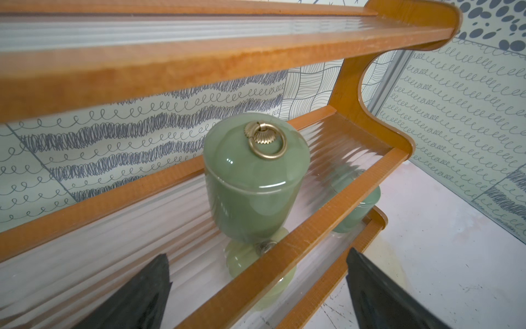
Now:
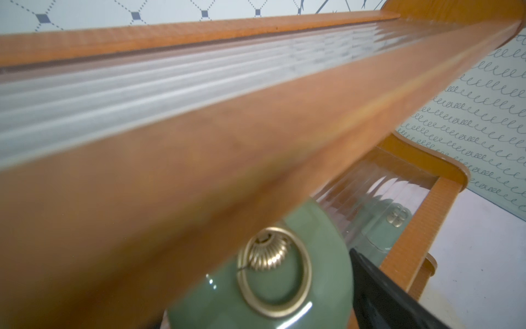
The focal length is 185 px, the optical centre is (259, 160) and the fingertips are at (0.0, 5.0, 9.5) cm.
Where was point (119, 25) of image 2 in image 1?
out of view
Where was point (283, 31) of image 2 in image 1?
[285, 14]
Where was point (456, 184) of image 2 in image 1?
[404, 152]
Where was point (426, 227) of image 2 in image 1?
[374, 175]
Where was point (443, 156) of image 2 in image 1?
[398, 131]
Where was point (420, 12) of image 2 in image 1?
[392, 13]
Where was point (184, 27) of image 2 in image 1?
[220, 3]
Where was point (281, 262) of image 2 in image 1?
[271, 141]
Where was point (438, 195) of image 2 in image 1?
[389, 158]
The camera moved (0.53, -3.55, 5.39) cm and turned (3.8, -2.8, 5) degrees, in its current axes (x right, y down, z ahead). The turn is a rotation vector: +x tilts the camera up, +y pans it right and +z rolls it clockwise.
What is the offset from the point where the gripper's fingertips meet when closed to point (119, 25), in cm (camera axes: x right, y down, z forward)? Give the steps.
Match in image 1: out of view, so can't triangulate
Depth: about 17.5 cm
Right of the camera: about -13.3 cm
Down from the camera: about -12.0 cm
Offset = (right, down, depth) - fingertips = (-13.3, -12.0, 17.5) - (0.0, 5.0, 9.5) = (-13.3, -17.0, 8.0) cm
If I closed now, would that point be between the fingertips? no
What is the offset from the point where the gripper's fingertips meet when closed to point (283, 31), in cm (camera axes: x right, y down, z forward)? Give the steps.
Match in image 1: (285, 14)
Lens distortion: small
Without the rotation = (285, 14) rotated by (-3.8, 2.8, -5) degrees = (281, 30)
Shift in x = 281 - 283 = -2 px, too small to triangulate
Depth: about 11.5 cm
Right of the camera: about 1.5 cm
Down from the camera: about -7.5 cm
Offset = (right, down, depth) - fingertips = (1.5, -7.5, 11.5) - (0.0, 5.0, 9.5) = (1.5, -12.5, 2.0) cm
If I closed now, would that point be between the fingertips? no
